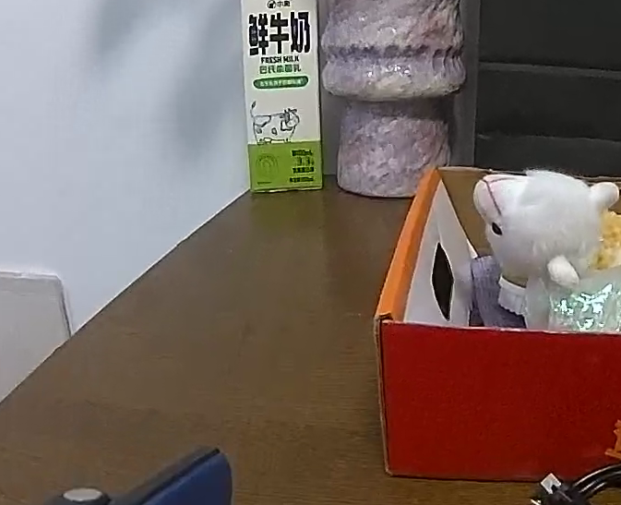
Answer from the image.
Query: I need the actual distance from point x=243, y=345 to point x=563, y=246, not the on-screen one.
Result: 18.9 cm
Query: how far apart point x=446, y=472 and point x=99, y=472
Result: 15.3 cm
Query: how far behind point x=563, y=246, depth-wise, is point x=101, y=56?
Result: 52.0 cm
Query: Estimate the true distance between point x=101, y=56 and point x=165, y=426.
Result: 61.8 cm
Query: Point x=99, y=472 and point x=243, y=345: which is further from the camera?
Result: point x=243, y=345
Query: Does the camera see point x=165, y=426 at a greater distance than point x=87, y=106? Return a boolean.
Result: false
Query: Find the depth of point x=446, y=472.
Result: 26.1 cm
